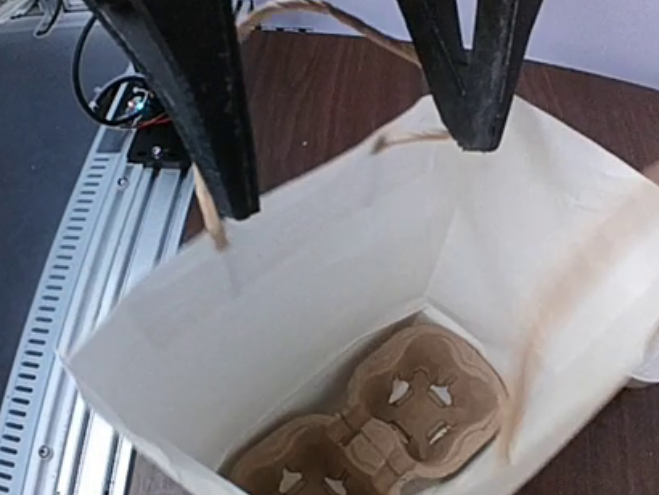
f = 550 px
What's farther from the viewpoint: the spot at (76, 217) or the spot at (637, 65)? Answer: The spot at (637, 65) is the more distant one.
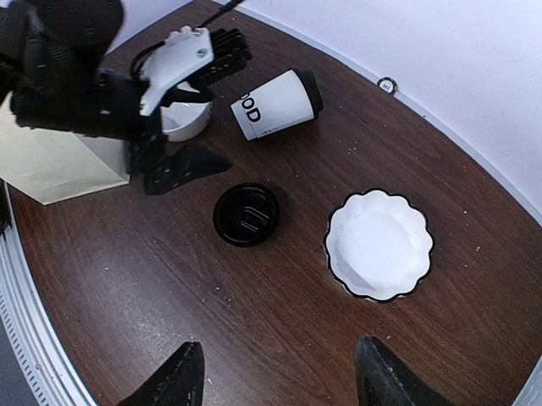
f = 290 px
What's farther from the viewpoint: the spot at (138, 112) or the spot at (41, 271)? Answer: The spot at (41, 271) is the more distant one.
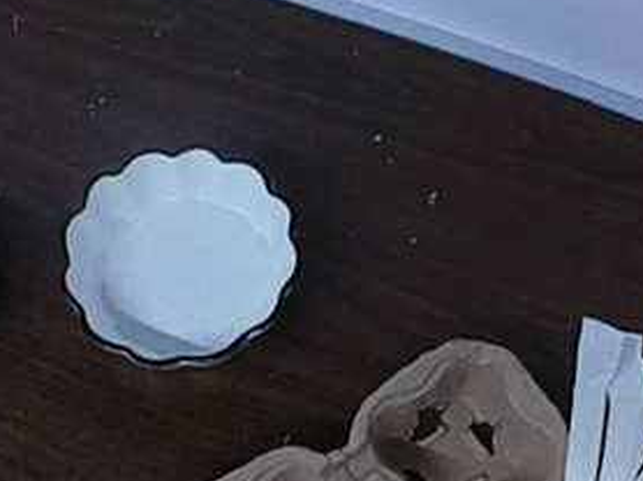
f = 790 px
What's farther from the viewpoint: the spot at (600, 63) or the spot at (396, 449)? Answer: The spot at (600, 63) is the more distant one.
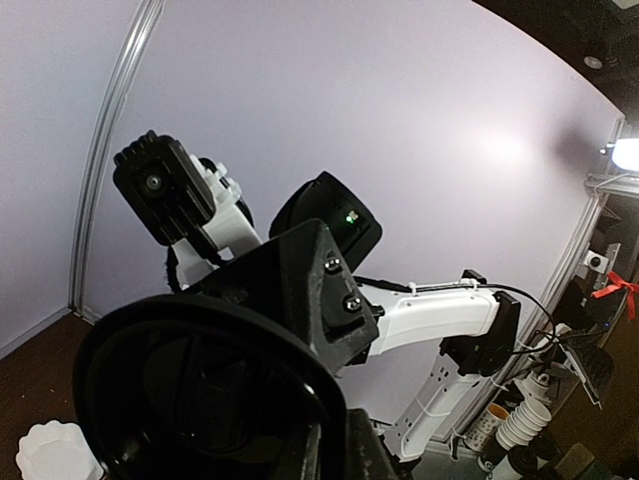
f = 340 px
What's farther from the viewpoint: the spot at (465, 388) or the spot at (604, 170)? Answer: The spot at (604, 170) is the more distant one.
